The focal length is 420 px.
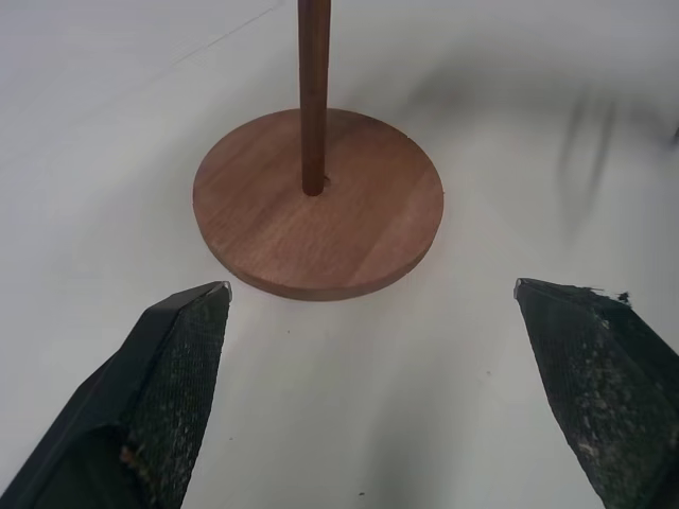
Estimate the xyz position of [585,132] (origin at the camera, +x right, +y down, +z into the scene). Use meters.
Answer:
(0.176, -0.090, 0.298)

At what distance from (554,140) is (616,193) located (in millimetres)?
55

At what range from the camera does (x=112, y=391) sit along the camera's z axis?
0.06 metres

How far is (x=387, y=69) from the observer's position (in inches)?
12.81

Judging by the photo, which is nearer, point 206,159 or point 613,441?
point 613,441

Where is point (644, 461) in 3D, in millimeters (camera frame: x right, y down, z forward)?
(45, 31, 61)

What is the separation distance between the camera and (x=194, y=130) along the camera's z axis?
0.873ft

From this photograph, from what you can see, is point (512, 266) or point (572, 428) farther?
point (512, 266)

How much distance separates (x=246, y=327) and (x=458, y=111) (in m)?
0.22

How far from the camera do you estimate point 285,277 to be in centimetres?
20.1

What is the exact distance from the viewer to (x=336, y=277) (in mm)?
203

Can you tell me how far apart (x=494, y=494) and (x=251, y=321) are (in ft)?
0.40

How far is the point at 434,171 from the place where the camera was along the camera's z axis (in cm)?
24.9

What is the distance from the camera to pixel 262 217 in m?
0.22

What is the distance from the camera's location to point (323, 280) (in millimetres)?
201

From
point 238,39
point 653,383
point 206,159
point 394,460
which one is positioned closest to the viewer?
point 653,383

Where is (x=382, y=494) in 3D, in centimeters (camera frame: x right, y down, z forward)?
(1.6, 9.0, 15.7)

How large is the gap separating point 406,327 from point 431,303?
0.062 ft

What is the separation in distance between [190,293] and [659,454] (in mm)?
87

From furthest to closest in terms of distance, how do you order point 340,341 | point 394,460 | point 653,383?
point 340,341
point 394,460
point 653,383

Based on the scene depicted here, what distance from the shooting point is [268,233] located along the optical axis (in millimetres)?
214

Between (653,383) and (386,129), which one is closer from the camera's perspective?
(653,383)

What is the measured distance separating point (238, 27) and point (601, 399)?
37.5cm
